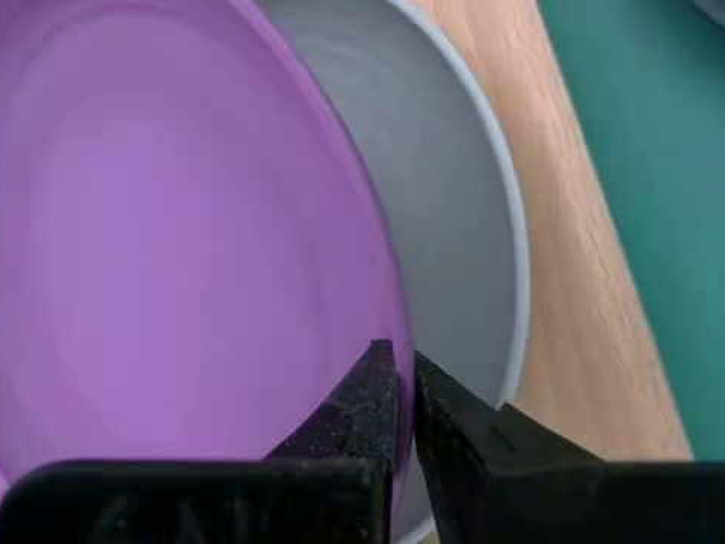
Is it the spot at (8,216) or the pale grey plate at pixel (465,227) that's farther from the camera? spot at (8,216)
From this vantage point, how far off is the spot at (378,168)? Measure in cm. 16
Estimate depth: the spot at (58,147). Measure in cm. 16
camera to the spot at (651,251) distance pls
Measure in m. 0.16
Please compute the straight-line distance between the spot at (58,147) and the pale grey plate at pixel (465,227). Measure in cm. 13
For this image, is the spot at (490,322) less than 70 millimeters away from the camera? nope
